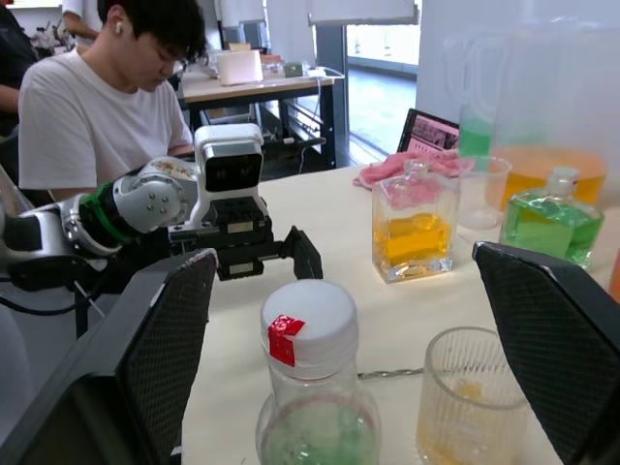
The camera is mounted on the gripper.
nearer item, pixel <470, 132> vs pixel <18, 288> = pixel <18, 288>
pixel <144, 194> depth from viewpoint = 35 cm
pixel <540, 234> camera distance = 44 cm
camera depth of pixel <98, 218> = 36 cm
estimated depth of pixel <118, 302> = 7 cm
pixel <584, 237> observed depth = 42 cm
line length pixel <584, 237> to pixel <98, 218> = 51 cm
